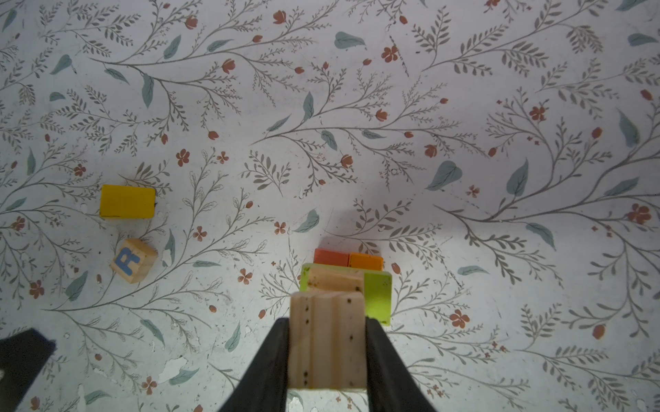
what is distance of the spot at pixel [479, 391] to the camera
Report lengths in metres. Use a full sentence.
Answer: The distance between the lens and the spot at pixel [479, 391] is 0.185 m.
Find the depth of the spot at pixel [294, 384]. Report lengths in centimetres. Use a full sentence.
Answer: From the lens, the spot at pixel [294, 384] is about 8.4 cm away.
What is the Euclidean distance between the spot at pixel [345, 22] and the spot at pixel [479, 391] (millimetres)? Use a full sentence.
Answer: The segment joining the spot at pixel [345, 22] and the spot at pixel [479, 391] has a length of 338 mm.
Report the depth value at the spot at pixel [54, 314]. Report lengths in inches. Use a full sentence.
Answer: Looking through the camera, the spot at pixel [54, 314] is about 9.5 in away.
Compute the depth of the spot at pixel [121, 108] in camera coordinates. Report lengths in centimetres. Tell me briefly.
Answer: The depth of the spot at pixel [121, 108] is 26.4 cm.
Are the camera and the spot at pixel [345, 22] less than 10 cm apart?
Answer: no
